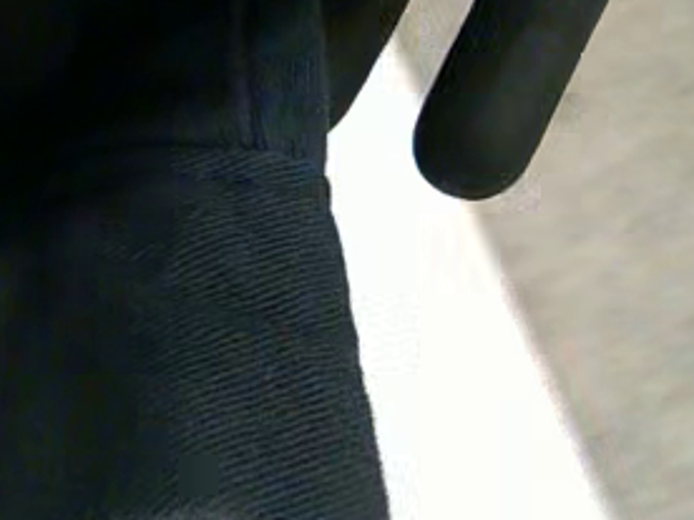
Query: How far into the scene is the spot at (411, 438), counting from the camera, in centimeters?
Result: 41.2
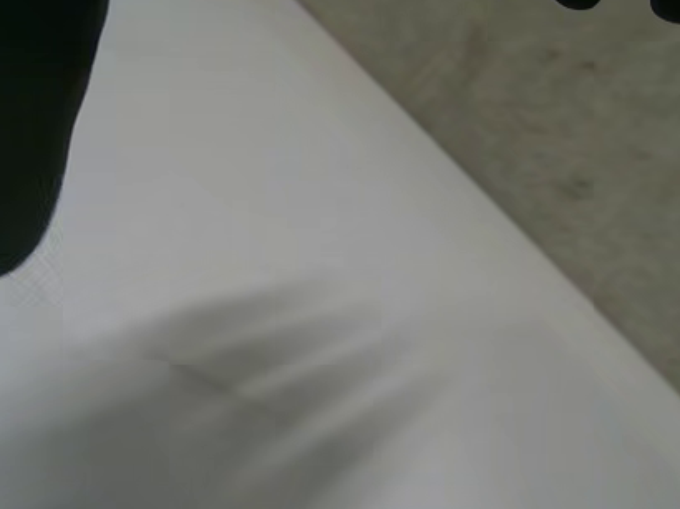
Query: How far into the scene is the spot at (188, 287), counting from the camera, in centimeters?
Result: 27.1
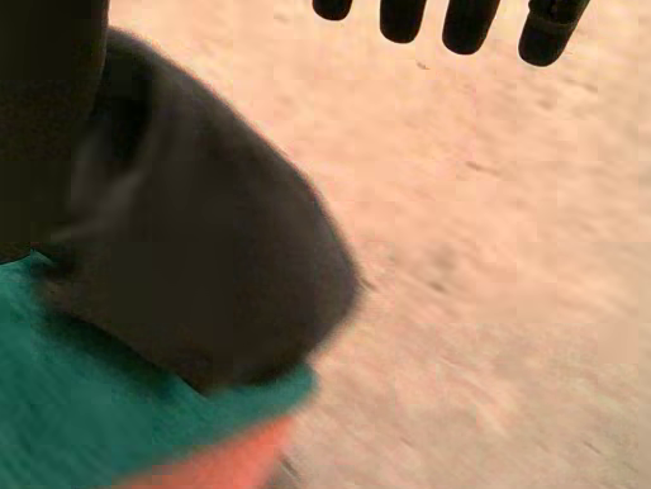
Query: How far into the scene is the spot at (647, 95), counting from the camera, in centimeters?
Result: 55.2
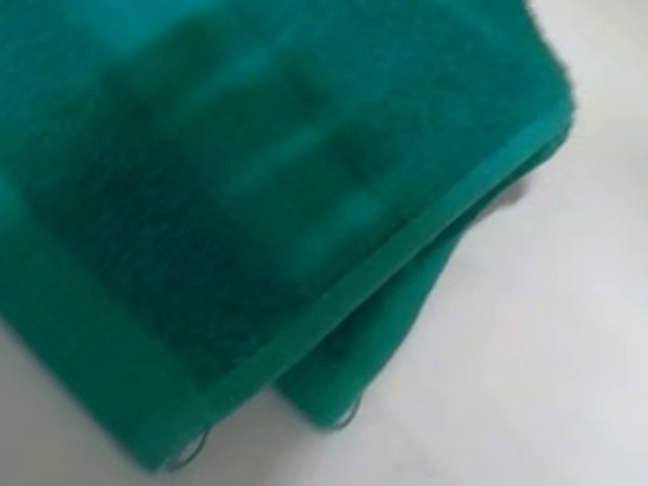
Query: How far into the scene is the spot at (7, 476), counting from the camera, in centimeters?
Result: 14.7
